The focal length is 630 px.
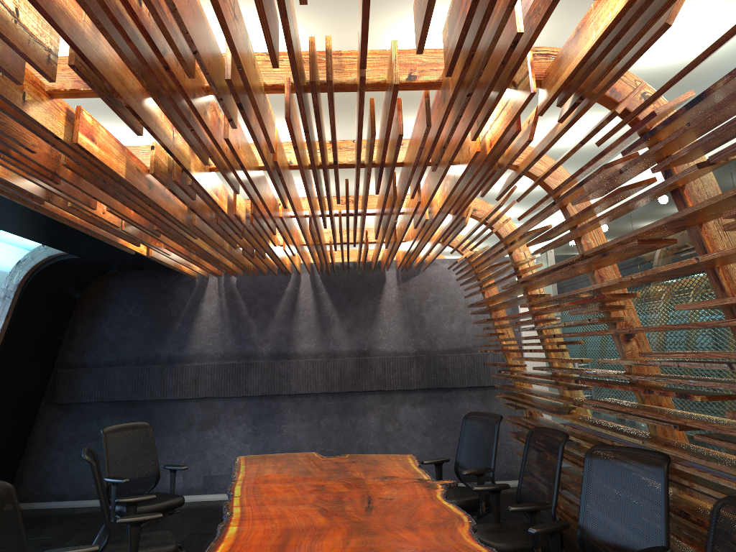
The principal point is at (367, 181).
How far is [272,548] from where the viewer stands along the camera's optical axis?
11.2 feet

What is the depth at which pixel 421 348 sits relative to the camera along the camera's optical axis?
8.87 meters

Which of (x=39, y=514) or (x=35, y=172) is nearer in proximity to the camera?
(x=35, y=172)

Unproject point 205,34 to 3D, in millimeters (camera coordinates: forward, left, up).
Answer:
(2441, 628, 568)

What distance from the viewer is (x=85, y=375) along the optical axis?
8633 millimetres

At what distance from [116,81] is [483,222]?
3.57 meters

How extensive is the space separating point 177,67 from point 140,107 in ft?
1.61

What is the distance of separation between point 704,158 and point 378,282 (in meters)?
6.45

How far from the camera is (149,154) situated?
436 centimetres

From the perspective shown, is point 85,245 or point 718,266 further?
point 85,245

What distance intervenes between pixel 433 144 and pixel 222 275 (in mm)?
6292

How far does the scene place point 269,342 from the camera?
884 cm

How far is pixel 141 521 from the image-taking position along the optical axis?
4205 millimetres

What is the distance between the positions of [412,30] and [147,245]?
3959 mm

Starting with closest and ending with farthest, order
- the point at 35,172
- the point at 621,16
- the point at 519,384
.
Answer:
the point at 621,16, the point at 35,172, the point at 519,384

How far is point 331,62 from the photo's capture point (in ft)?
8.59

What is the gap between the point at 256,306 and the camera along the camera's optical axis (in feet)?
29.4

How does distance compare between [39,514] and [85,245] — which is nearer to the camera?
[85,245]

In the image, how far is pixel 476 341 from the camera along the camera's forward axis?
8.93 metres

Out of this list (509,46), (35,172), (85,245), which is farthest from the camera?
(85,245)

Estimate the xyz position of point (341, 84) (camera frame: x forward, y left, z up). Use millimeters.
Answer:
(3068, 131, 472)

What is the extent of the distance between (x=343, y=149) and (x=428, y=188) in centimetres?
79

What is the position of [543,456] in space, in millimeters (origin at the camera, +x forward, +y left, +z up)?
(4559, -1266, -1991)
